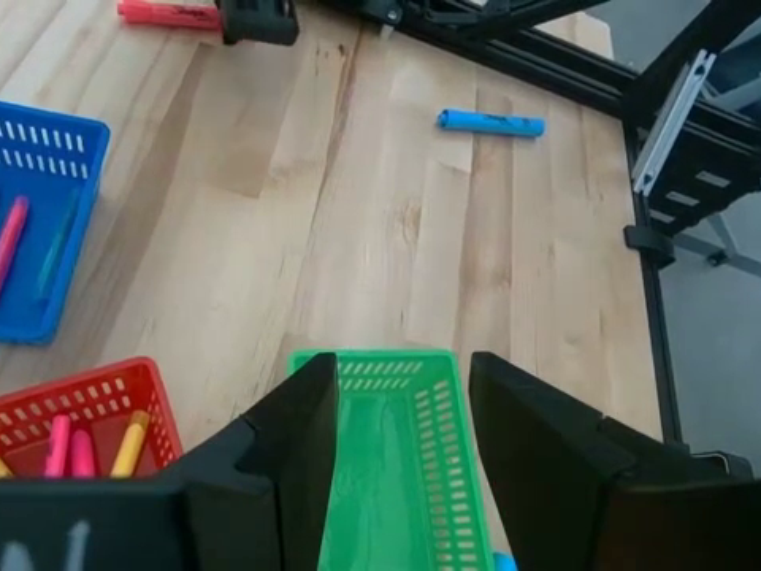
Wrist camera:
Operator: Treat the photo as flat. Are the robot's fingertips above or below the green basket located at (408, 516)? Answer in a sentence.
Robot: In the photo, the robot's fingertips are above the green basket located at (408, 516).
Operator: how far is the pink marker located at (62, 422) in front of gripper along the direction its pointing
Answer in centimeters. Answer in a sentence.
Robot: The approach-axis offset between the TCP and the pink marker located at (62, 422) is 14.4cm.
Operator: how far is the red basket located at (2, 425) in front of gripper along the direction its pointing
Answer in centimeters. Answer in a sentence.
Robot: The approach-axis offset between the TCP and the red basket located at (2, 425) is 13.3cm.
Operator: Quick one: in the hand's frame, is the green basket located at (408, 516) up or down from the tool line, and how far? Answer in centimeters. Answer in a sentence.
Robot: For the arm to point straight at the green basket located at (408, 516), its up/down shift in the gripper's frame is 20.3cm down.
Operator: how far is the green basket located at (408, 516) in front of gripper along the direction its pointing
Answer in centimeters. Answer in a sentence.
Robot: The approach-axis offset between the TCP and the green basket located at (408, 516) is 17.3cm.
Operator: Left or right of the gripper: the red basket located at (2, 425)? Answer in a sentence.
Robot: The red basket located at (2, 425) lies to the gripper's left.
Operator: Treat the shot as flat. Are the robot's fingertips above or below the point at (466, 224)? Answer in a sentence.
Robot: The robot's fingertips appear below the point at (466, 224) in the shot.
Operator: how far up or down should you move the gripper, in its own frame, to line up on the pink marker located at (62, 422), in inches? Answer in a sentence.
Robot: The TCP, moving up or down in the gripper's frame to center on the pink marker located at (62, 422), needs to go 4.4in down.
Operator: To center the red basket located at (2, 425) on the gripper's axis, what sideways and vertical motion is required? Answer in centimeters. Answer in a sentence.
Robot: To center the red basket located at (2, 425) on the tool axis, the gripper moves 20.2cm left and 10.5cm down.
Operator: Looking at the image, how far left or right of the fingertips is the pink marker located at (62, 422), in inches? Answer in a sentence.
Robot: Relative to the jaws, the side-to-side position of the pink marker located at (62, 422) is 7.0in left.
